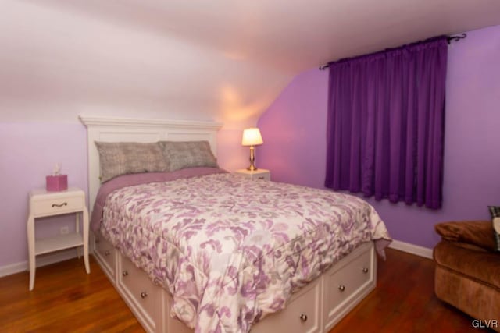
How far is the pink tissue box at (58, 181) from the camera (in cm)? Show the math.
Edge pixels: (45, 182), (67, 182)
Physical size ≈ 18.6 cm
Size in pixels = 67 − 45 = 22 px
Focal length ≈ 270 px
Distance from the camera = focal length × physical size / size in pixels = 270 × 18.6 / 22 = 228.3 cm
